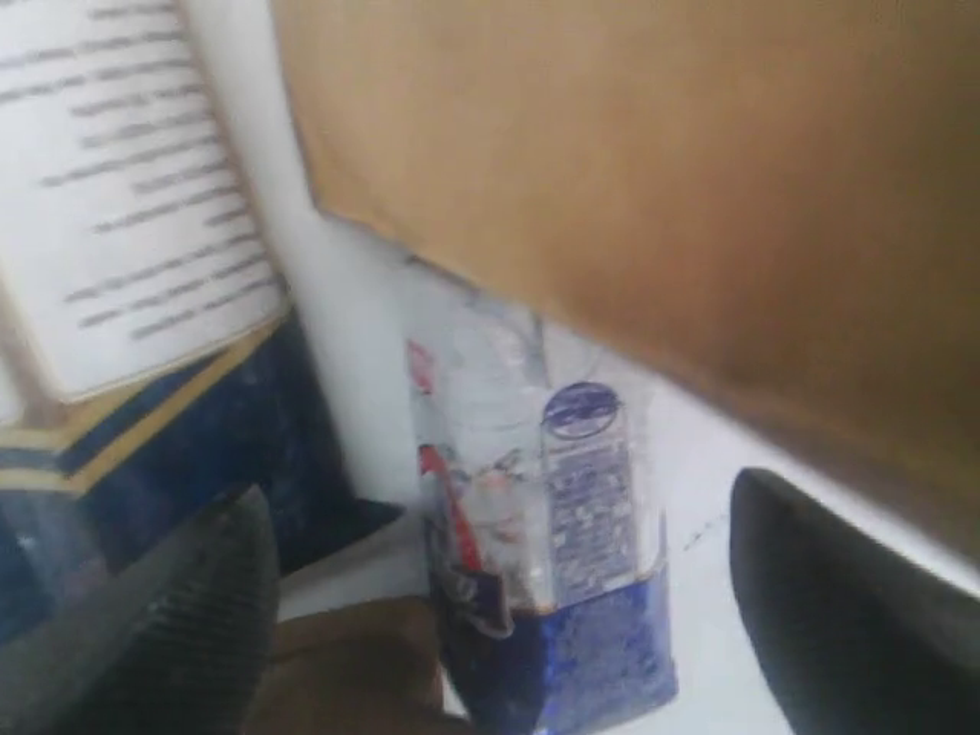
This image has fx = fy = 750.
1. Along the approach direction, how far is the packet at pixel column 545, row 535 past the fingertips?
Only counting the approach direction, the packet at pixel column 545, row 535 is forward of the fingertip plane by 2.1 cm.
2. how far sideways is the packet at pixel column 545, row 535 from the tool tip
The off-center distance of the packet at pixel column 545, row 535 from the gripper centerline is 1.0 cm right.
